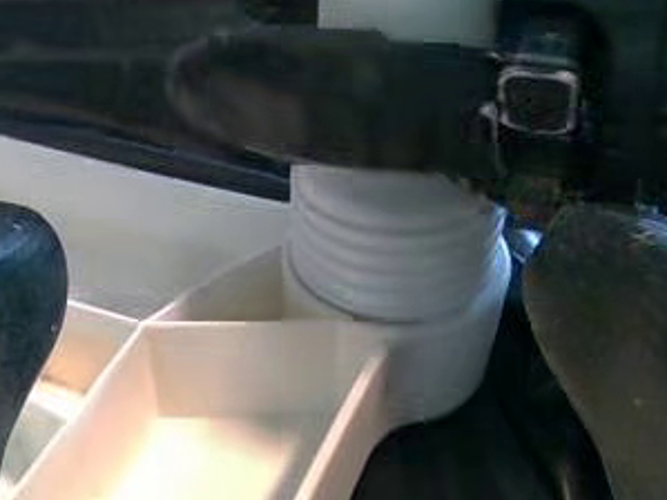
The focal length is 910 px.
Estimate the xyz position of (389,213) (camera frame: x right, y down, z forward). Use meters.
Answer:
(0.011, -0.007, 0.180)

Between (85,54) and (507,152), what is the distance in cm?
24.3

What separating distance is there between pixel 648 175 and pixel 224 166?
156 mm

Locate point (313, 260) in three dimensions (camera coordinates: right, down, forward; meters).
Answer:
(-0.005, 0.002, 0.196)

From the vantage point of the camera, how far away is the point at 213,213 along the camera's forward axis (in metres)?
0.223

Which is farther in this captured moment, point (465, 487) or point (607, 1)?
point (465, 487)

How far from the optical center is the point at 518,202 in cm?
16.6

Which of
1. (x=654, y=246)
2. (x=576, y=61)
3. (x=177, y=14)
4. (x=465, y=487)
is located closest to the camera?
(x=654, y=246)

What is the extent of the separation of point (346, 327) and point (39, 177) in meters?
0.101

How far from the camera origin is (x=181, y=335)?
0.190 meters

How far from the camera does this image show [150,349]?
19.1 cm

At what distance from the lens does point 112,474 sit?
0.184 m

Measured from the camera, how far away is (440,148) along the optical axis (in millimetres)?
159

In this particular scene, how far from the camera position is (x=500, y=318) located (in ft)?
0.712

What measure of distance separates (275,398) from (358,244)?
0.039 metres

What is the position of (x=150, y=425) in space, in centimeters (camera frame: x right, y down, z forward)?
(-4.0, 3.8, 19.5)

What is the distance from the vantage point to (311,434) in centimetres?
19.7

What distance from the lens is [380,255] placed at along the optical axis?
187 millimetres

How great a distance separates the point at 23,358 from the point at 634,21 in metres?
0.114

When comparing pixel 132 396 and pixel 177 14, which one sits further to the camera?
pixel 177 14

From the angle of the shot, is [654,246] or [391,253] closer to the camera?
[654,246]

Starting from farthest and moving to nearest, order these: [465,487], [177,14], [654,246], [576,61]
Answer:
[177,14] → [465,487] → [576,61] → [654,246]

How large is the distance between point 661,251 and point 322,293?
120 mm
